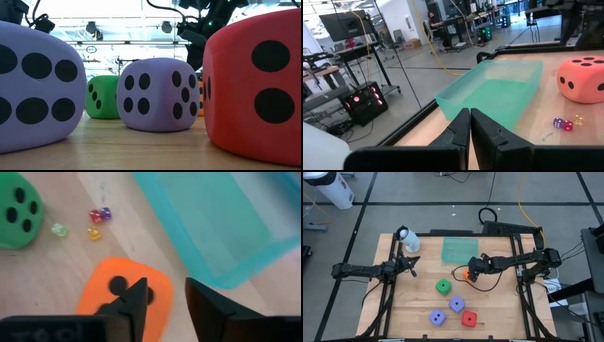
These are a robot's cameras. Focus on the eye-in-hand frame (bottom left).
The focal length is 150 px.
The segment joining point (154, 221) and the soft orange foam die seen at (134, 272) has a length of 12.5 centimeters.
Between point (59, 302) and point (52, 297), the distance is 1.1 centimeters.
From the lens, the soft orange foam die seen at (134, 272) is about 14.4 centimeters away.
Point (171, 333) sits 20.8 centimeters from the camera.
Point (59, 302) and point (154, 221) differ in depth, and the closer of them is point (59, 302).
Of point (46, 201) and point (21, 287), the camera is closer to point (21, 287).
Point (52, 297) is at a depth of 20.0 centimeters.
Looking through the camera, point (47, 247) is about 21.4 centimeters away.
